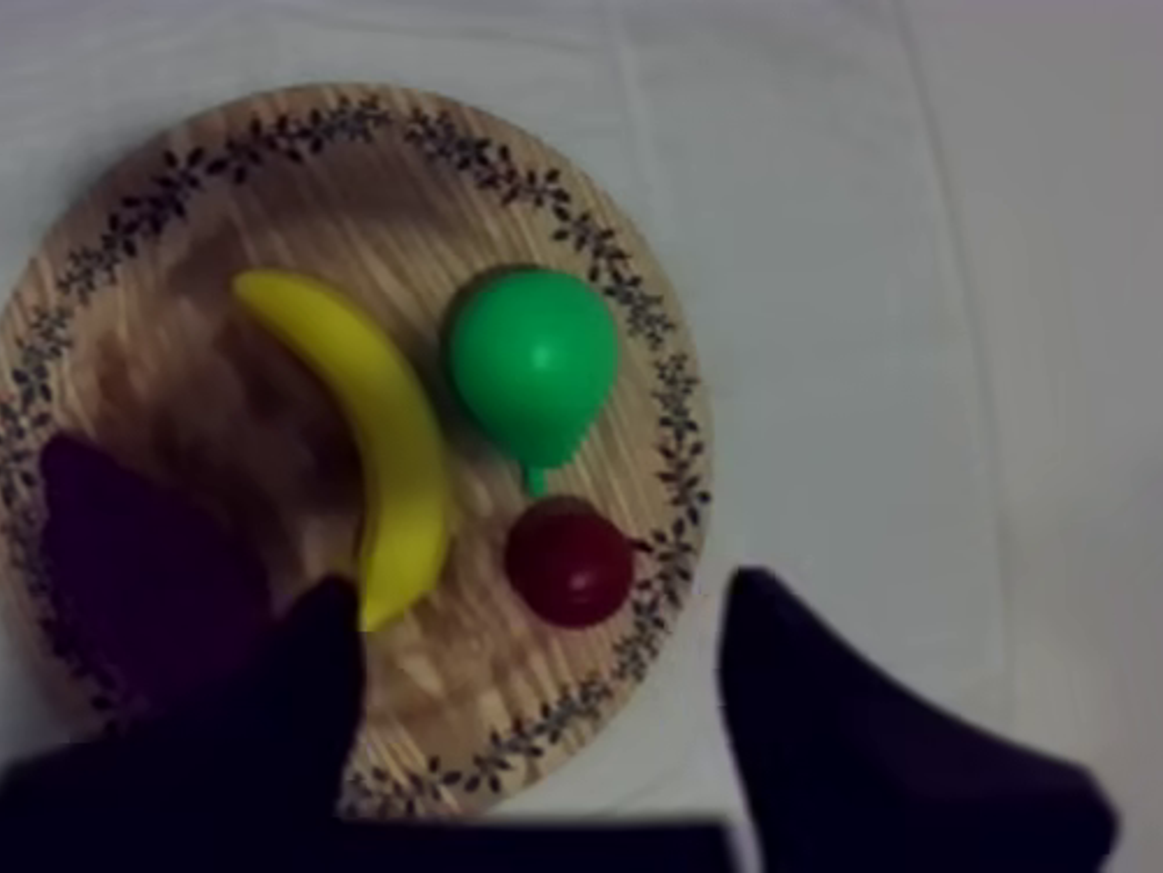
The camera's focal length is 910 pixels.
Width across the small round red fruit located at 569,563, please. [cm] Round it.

Looks like 5 cm.

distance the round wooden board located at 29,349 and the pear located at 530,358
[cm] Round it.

About 19 cm apart.

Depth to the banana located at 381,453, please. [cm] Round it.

I'd say 32 cm.

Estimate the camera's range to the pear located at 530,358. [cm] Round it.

The camera is 32 cm from the pear located at 530,358.

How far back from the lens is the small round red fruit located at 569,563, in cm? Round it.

The depth is 34 cm.

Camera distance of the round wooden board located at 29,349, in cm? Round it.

29 cm or so.

